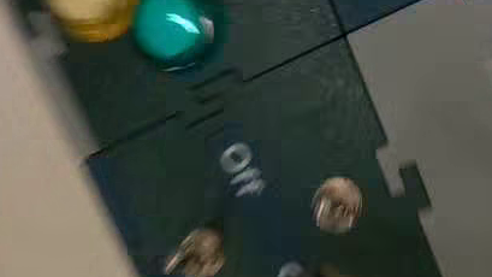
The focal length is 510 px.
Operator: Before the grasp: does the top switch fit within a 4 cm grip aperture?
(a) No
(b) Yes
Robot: (b) Yes
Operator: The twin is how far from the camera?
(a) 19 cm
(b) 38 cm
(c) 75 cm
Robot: (a) 19 cm
